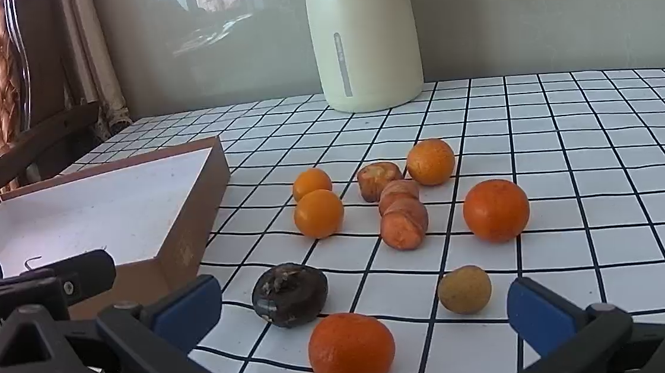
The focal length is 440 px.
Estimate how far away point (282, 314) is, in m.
0.229
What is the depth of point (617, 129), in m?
0.373
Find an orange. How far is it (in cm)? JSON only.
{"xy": [352, 349], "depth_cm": 18.0}
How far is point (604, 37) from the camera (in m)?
0.534
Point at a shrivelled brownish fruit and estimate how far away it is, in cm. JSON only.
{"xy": [289, 296], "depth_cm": 23.1}
